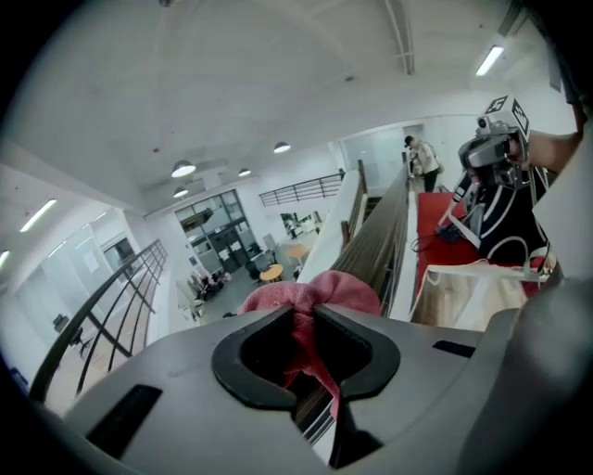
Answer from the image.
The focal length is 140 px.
The depth of point (262,157) is 21.6 ft.
Point (223,148) sits 15.4 ft from the camera.
The distance between the camera and point (213,123) comes out to 9.9 ft.
In this image, the depth of point (352,114) is roughly 10.9 ft.
The depth of point (349,176) is 12.7 ft.
The distance separating point (352,114) and point (312,183) is roughly 10.3 ft.
From the lens, point (312,183) is about 19.6 ft away.
